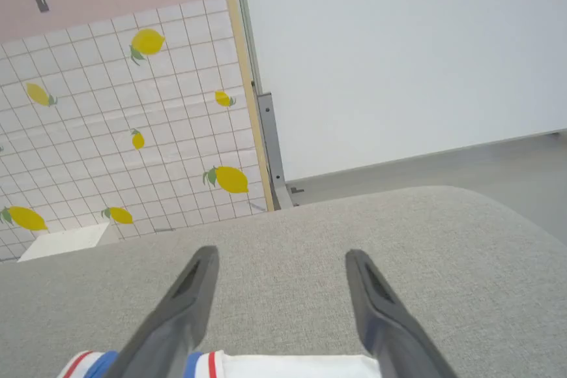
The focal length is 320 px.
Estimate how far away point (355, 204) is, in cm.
41.5
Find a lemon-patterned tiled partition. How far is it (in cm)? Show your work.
Pixel: (17, 145)
Edge pixels: (25, 38), (62, 229)
Size in the image = √((62 - 25)² + (229 - 38)²) = 195 px
True size ≈ 49.2 cm
Distance from the camera = focal length · true size / size in the image = 320 · 49.2 / 195 = 80.7 cm
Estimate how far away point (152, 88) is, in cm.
75.4
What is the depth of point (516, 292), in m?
0.261
